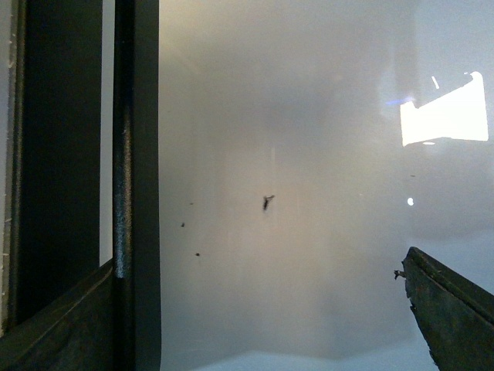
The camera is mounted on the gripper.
Going by the hand-eye camera, the hand must shift toward the handle located at (x=123, y=185) up.
In the photo, the handle located at (x=123, y=185) is found to the left of the gripper.
